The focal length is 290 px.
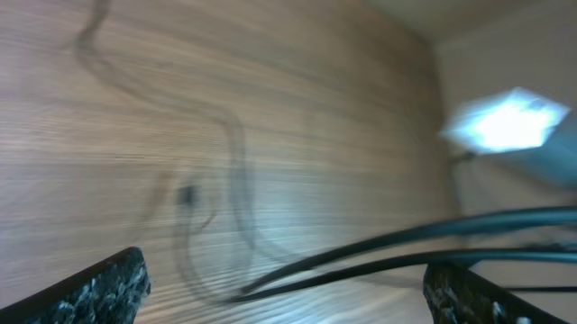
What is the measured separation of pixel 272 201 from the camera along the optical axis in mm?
400

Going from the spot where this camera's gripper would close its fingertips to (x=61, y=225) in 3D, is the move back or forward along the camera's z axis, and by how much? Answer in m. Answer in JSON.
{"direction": "forward", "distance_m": 0.156}

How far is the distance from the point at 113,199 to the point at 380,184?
452 millimetres

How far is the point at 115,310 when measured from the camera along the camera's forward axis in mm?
82

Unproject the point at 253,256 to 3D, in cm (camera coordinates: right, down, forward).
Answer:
(-4.4, 11.7, 36.7)

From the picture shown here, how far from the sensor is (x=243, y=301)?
348 mm

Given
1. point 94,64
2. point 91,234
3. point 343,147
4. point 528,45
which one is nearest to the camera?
point 91,234

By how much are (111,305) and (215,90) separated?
0.322 m

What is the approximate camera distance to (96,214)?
26.8 cm

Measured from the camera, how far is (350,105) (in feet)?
1.799

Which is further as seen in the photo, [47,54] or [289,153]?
[289,153]

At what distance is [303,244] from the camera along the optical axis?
1.381 feet

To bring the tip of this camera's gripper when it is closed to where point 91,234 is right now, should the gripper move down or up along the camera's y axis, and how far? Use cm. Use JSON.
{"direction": "down", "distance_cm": 3.2}

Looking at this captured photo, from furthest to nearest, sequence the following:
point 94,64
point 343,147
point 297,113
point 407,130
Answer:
point 407,130 > point 343,147 > point 297,113 > point 94,64

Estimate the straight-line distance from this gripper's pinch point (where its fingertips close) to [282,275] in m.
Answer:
0.317

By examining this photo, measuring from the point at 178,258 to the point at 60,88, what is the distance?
0.652 feet

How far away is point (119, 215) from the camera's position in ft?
0.919

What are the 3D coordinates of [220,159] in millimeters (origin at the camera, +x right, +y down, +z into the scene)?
(-84, -4, 359)

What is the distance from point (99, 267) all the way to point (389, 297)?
1.819ft

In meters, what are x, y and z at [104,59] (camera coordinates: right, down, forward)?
(-0.187, -0.104, 0.293)

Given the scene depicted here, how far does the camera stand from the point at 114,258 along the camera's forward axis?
0.266 feet

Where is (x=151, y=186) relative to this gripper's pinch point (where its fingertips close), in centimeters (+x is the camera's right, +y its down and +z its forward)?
(-14.2, -0.9, 20.8)

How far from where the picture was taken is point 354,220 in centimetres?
50.2

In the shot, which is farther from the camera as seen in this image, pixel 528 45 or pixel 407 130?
pixel 528 45

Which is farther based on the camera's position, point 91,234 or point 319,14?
point 319,14

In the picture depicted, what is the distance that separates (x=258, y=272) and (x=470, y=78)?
808 millimetres

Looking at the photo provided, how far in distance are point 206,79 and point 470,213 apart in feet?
2.562
